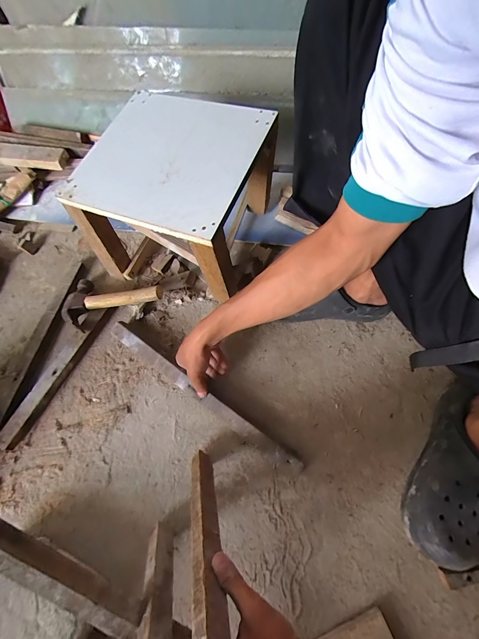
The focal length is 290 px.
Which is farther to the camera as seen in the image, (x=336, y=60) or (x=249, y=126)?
(x=249, y=126)

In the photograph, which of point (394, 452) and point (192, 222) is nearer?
point (192, 222)

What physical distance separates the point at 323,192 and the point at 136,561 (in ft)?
2.06

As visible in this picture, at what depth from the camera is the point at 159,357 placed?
54.2cm

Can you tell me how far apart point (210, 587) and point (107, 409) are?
13.66 inches

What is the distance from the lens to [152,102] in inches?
20.69

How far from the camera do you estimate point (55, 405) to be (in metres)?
0.55

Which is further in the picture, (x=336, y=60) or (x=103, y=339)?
(x=103, y=339)

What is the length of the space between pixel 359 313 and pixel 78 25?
0.84 metres

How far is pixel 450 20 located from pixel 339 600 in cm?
64.2

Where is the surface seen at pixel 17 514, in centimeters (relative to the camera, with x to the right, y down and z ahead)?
(-37.2, 32.7, 48.1)

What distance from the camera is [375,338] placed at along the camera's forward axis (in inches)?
22.39

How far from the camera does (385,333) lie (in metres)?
0.57

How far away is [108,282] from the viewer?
645 mm

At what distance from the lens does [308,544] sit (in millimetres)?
448

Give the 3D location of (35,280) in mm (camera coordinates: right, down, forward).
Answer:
(-466, -88, 656)

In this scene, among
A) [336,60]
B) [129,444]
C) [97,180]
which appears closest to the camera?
[336,60]

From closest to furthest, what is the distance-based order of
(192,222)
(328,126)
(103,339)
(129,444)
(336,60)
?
1. (336,60)
2. (328,126)
3. (192,222)
4. (129,444)
5. (103,339)

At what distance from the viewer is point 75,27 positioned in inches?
24.07

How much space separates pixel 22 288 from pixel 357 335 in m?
0.74

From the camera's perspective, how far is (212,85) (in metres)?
0.67

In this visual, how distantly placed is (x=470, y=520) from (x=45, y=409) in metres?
0.71

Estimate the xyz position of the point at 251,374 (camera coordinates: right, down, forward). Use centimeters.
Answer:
(2.4, 10.6, 55.7)
